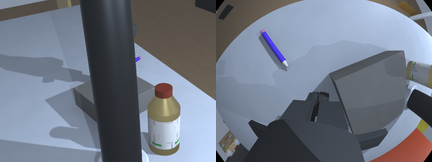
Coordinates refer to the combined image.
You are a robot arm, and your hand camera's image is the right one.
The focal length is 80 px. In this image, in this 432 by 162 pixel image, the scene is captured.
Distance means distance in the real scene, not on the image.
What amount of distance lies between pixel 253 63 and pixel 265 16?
100 millimetres

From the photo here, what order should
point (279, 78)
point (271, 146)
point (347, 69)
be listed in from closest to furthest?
point (271, 146)
point (347, 69)
point (279, 78)

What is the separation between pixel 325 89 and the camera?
0.137 m

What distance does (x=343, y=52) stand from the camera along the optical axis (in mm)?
122

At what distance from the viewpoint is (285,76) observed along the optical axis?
0.128m

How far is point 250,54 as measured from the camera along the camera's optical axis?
0.362 ft

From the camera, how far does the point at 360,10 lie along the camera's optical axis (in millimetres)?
99

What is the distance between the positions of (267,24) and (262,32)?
2.1 cm

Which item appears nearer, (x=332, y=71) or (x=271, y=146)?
(x=271, y=146)

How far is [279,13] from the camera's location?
0.310ft

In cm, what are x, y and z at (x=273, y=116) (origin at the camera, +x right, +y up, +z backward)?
(-12.0, -8.4, -15.0)

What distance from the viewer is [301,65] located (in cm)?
12.4

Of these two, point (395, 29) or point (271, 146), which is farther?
point (395, 29)

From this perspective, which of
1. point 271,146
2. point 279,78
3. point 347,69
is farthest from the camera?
point 279,78

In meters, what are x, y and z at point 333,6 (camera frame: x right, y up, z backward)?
(0.017, 0.134, -0.097)

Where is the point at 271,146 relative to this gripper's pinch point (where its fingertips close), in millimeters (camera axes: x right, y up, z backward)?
(-10, 6, 98)

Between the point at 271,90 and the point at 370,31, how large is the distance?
22.3cm

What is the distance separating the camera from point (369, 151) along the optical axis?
24.0cm

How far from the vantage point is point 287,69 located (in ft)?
0.409

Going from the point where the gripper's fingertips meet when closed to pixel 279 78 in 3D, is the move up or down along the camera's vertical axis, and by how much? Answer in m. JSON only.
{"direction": "up", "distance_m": 0.032}

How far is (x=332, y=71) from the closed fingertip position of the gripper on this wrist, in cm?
5.0

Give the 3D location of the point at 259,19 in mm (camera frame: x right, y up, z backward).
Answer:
(-133, 127, -91)

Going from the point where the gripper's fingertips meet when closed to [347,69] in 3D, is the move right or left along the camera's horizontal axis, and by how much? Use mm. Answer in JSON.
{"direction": "right", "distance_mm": 38}

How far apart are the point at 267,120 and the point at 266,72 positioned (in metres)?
0.128

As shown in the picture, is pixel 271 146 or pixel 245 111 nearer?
pixel 271 146

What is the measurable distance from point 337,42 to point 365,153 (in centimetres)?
49.4

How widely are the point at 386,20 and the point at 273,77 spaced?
0.268 meters
